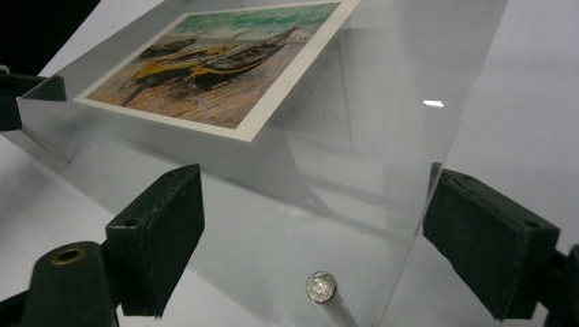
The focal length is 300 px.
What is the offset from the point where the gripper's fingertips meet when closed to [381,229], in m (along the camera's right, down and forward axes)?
(0.034, 0.025, 0.026)

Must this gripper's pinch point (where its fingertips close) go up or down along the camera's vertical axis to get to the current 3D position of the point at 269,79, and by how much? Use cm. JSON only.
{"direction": "up", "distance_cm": 5.0}

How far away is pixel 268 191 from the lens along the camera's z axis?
0.176m

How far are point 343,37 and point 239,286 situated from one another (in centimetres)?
17.6

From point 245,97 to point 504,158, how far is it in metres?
0.124

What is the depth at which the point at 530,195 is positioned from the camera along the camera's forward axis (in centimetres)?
12.0

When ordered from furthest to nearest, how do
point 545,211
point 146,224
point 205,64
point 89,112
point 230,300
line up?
point 89,112 > point 205,64 > point 230,300 > point 545,211 > point 146,224

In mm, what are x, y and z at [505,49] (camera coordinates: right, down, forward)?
(114, -60, 154)

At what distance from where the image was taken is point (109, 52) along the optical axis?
15.04 inches

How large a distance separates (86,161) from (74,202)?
0.044 meters

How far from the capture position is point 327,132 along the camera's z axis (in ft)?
0.583

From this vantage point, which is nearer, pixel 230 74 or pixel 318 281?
pixel 318 281

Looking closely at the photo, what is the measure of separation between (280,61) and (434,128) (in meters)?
0.089

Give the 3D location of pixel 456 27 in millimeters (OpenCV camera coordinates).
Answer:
(99, -80, 173)

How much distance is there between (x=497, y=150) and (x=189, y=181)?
133 millimetres

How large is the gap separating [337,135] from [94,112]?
0.939 ft

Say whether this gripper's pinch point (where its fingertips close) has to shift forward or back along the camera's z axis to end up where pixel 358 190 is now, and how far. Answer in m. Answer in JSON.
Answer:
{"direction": "forward", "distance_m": 0.040}

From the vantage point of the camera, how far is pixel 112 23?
431 mm

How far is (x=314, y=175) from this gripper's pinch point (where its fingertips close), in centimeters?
5.6

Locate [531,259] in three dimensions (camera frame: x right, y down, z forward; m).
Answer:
(0.052, 0.021, 0.063)

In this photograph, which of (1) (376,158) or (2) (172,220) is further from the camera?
(1) (376,158)

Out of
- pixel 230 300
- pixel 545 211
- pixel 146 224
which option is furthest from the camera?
pixel 230 300

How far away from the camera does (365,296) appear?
128 millimetres

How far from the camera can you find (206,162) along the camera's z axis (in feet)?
0.687

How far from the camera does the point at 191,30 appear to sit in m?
0.241

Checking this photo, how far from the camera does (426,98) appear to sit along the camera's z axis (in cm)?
16.0

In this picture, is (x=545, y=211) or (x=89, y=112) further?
(x=89, y=112)
